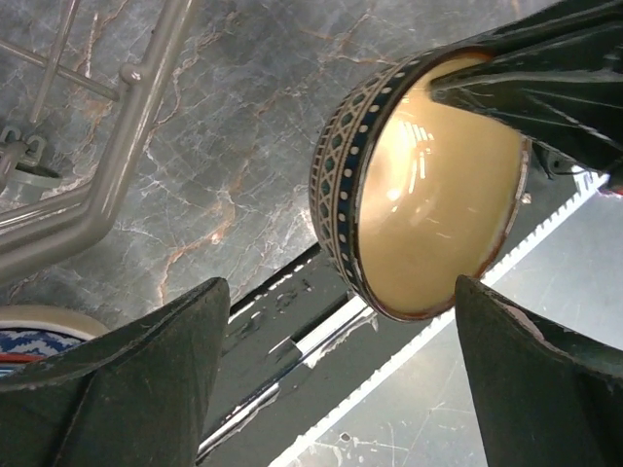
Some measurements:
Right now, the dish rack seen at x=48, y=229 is 0.089 metres from the gripper tips.
